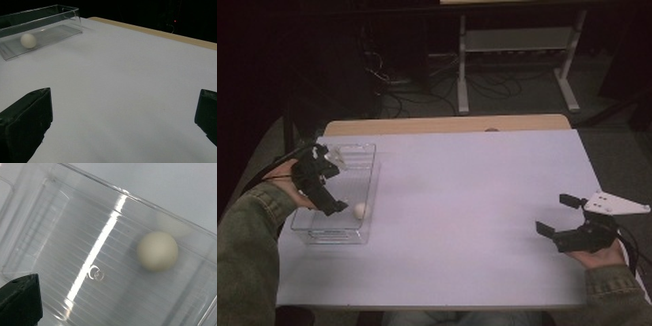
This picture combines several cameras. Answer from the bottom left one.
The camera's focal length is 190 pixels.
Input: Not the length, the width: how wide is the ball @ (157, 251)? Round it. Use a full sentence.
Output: The ball @ (157, 251) measures 4 cm across.
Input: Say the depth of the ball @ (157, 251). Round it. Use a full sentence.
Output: The camera is separated from the ball @ (157, 251) by 19 cm.
